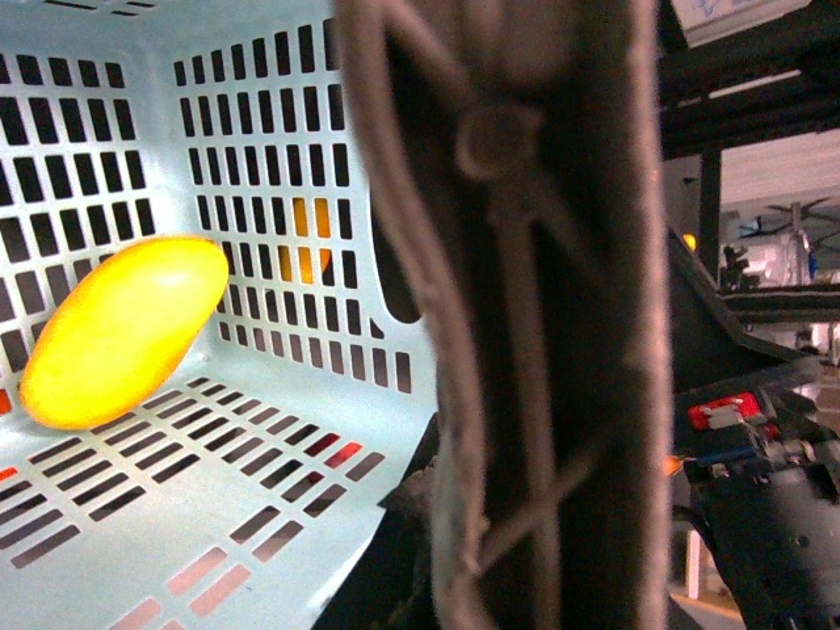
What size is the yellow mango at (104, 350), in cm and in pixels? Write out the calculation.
True size ≈ 12.3 cm
Edges: (41, 422), (205, 239)
Apparent size = √((205 − 41)² + (422 − 239)²) = 246 px
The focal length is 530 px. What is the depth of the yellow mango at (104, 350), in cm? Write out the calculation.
Distance = focal length × true size ÷ apparent size = 530 × 12.3 ÷ 246 = 26.5 cm
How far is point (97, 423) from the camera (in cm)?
27.4
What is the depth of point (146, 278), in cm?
26.4
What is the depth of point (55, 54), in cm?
25.0
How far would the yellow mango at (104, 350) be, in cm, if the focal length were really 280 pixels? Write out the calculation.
Distance = focal length × true size ÷ apparent size = 280 × 12.3 ÷ 246 = 14.0 cm
